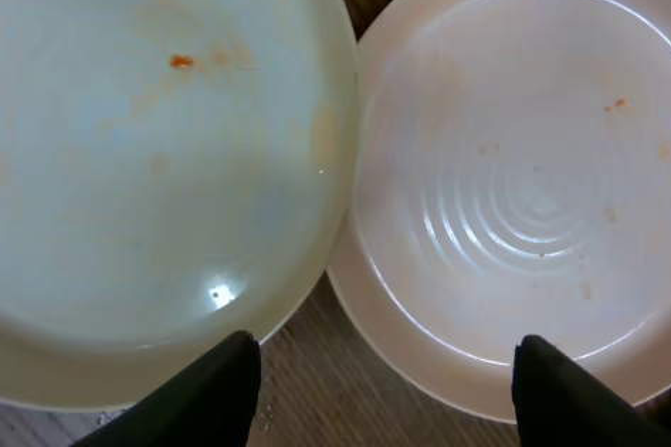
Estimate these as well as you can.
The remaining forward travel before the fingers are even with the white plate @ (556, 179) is 0.11 metres.
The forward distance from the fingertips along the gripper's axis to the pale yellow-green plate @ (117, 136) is 0.09 metres.
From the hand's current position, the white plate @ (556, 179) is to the right.
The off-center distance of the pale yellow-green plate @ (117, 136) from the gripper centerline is 0.10 metres left.
